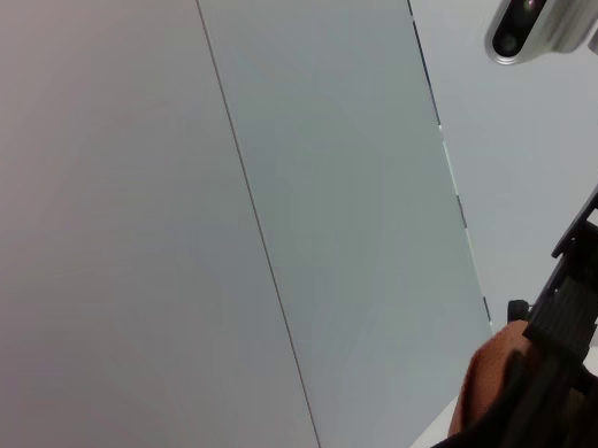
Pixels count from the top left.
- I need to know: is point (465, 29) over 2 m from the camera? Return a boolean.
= false
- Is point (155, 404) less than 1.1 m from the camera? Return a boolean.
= true
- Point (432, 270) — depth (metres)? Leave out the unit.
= 0.836
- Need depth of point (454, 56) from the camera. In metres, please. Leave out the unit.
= 0.873
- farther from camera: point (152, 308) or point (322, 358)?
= point (322, 358)
